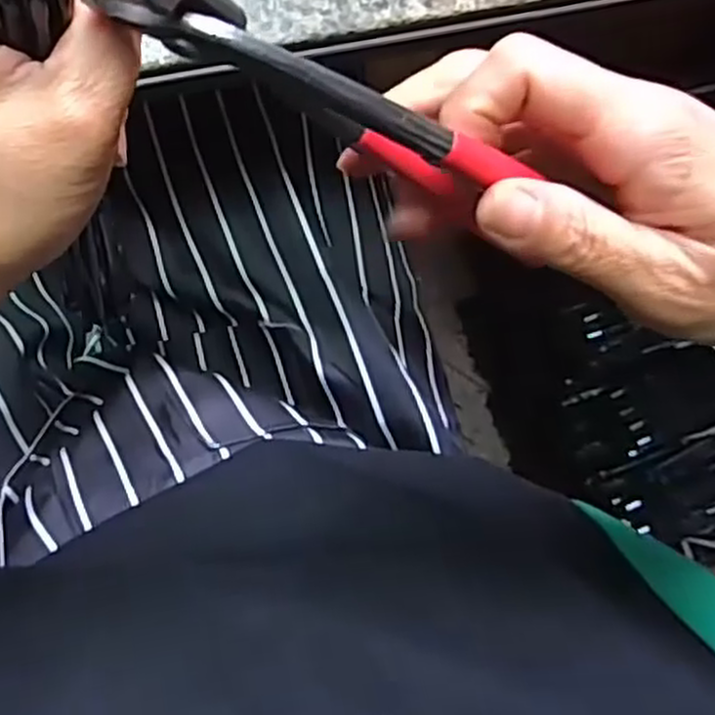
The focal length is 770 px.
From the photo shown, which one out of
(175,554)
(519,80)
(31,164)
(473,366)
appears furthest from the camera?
(473,366)

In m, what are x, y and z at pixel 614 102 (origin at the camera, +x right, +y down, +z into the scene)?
(0.061, -0.064, 0.196)

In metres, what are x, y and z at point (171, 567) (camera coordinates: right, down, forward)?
(-0.066, 0.069, 0.276)

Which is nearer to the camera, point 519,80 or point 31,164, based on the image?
point 31,164

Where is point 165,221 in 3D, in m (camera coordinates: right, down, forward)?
(-0.117, -0.083, 0.449)

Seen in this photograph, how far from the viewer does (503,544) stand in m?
0.31

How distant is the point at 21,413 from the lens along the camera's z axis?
0.42m

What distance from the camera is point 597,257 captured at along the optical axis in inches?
8.10

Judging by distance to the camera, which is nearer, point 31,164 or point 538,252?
point 31,164

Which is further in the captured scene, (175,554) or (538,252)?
(175,554)

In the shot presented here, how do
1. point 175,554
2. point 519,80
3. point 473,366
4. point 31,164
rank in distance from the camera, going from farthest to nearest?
point 473,366, point 175,554, point 519,80, point 31,164

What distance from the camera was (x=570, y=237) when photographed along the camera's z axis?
203mm

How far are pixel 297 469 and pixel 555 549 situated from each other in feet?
0.33

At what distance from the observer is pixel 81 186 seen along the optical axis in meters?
0.17

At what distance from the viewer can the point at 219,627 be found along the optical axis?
0.25 metres

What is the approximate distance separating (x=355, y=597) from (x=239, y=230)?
0.25m

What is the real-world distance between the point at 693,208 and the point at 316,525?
6.57 inches

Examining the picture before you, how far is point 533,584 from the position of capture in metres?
0.28

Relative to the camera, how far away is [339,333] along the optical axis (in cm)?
44.9

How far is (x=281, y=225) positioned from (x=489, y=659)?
10.75 inches

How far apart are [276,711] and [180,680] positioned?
0.03 metres

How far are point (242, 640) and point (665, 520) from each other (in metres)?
0.96

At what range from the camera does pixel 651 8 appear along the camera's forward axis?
884mm
